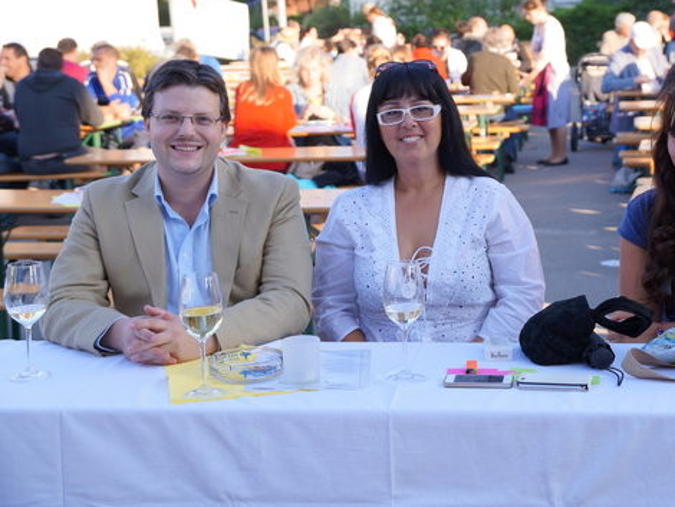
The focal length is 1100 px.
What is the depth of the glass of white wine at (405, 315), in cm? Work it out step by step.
Opposite edges: (404, 261), (404, 381)
Real size across the view ≈ 25.7 cm
Size in the image = 381 − 261 = 120 px
Distance = focal length × real size ÷ size in the image = 1100 × 25.7 ÷ 120 = 235.6 cm
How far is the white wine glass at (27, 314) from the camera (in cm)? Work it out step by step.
Opposite edges: (22, 260), (30, 380)
Real size across the view ≈ 27.0 cm
Size in the image = √((30 − 22)² + (380 − 260)²) = 120 px
Distance = focal length × real size ÷ size in the image = 1100 × 27.0 ÷ 120 = 247.5 cm
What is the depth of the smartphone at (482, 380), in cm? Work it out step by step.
Opposite edges: (443, 380), (513, 381)
Real size across the view ≈ 14.5 cm
Size in the image = √((513 − 443)² + (381 − 380)²) = 70 px
Distance = focal length × real size ÷ size in the image = 1100 × 14.5 ÷ 70 = 227.9 cm
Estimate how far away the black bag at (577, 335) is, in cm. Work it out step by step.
Opposite edges: (523, 325), (646, 330)
Real size across the view ≈ 26.9 cm
Size in the image = √((646 − 523)² + (330 − 325)²) = 123 px
Distance = focal length × real size ÷ size in the image = 1100 × 26.9 ÷ 123 = 240.6 cm
